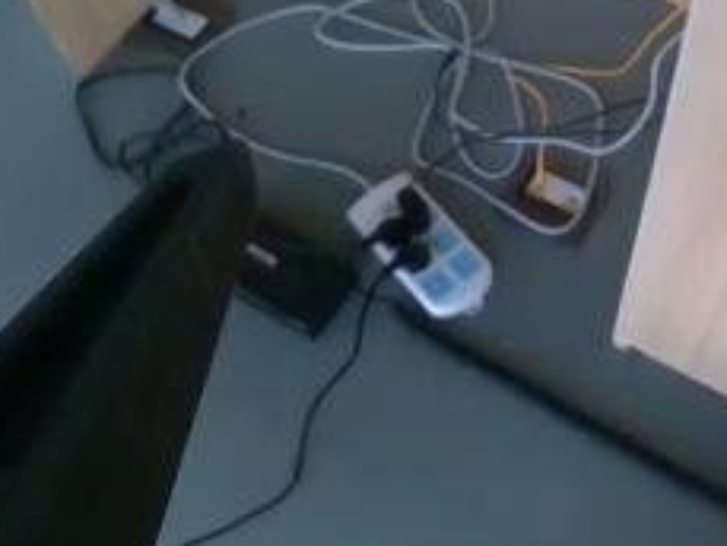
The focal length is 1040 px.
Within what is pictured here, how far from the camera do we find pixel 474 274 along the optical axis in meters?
1.088

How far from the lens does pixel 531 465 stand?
1.029 m

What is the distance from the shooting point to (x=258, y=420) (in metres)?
1.081

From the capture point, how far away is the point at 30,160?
4.018 ft

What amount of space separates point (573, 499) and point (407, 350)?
22.2 cm

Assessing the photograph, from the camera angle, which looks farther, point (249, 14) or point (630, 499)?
point (249, 14)

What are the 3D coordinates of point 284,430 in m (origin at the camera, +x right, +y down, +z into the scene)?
(-0.070, 0.151, 1.074)

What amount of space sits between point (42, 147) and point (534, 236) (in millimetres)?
538

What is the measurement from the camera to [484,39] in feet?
3.958

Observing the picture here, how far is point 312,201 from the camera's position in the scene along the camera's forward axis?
1158 mm

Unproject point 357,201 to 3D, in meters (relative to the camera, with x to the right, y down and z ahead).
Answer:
(-0.002, -0.075, 1.128)

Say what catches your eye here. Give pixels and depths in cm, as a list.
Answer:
- power strip (426, 271): 109.5 cm

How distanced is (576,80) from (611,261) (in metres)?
0.221

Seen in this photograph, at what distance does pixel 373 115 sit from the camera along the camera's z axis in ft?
3.895

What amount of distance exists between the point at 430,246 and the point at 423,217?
3.2cm

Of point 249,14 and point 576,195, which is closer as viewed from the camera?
point 576,195

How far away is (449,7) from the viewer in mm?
1226
